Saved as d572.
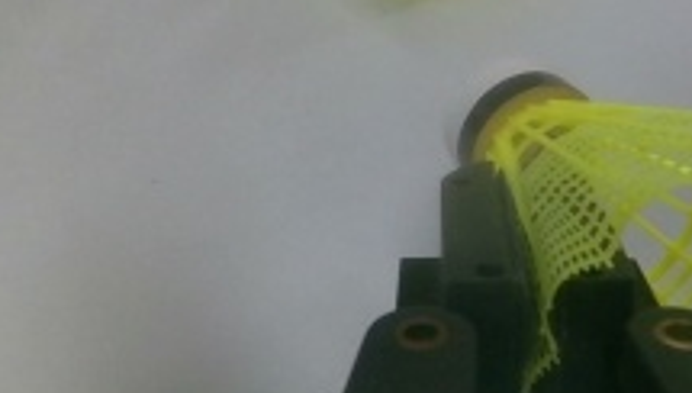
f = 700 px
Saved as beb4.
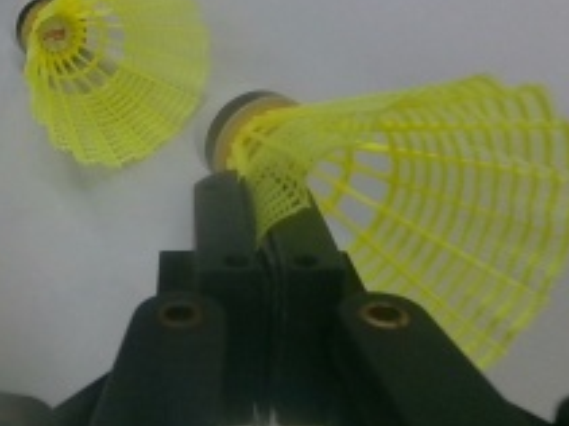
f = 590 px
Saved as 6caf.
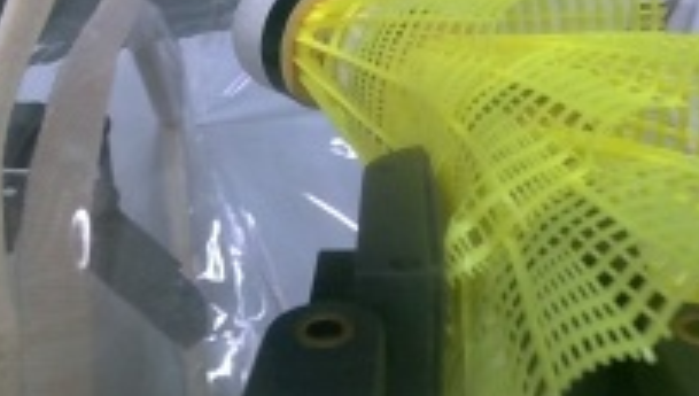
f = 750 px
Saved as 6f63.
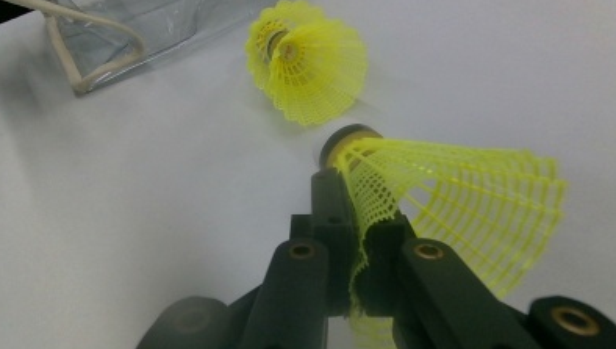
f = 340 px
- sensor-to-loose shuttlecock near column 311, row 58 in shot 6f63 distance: 23.5 cm.
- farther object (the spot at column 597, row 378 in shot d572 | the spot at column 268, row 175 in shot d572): The spot at column 268, row 175 in shot d572.
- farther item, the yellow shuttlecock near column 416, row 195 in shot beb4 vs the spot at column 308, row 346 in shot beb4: The yellow shuttlecock near column 416, row 195 in shot beb4.
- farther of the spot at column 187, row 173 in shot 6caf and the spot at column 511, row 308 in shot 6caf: The spot at column 187, row 173 in shot 6caf.
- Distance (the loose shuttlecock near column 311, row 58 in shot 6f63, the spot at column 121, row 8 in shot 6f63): 29.6 cm.
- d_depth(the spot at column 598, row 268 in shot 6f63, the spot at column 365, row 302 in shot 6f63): 6.1 cm.
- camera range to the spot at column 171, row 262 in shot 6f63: 17.9 cm.
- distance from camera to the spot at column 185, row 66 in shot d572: 23.5 cm.
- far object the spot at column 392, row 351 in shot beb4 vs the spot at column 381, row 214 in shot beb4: The spot at column 381, row 214 in shot beb4.
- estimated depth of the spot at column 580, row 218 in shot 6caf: 8.4 cm.
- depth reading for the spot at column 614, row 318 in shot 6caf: 7.3 cm.
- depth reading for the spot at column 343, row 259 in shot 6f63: 7.9 cm.
